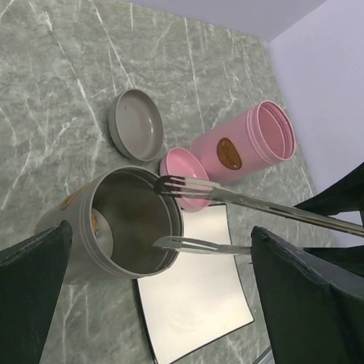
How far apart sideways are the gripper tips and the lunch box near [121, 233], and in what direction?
Maybe 6.3 cm left.
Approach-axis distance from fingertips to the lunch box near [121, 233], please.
Roughly 14.3 cm.
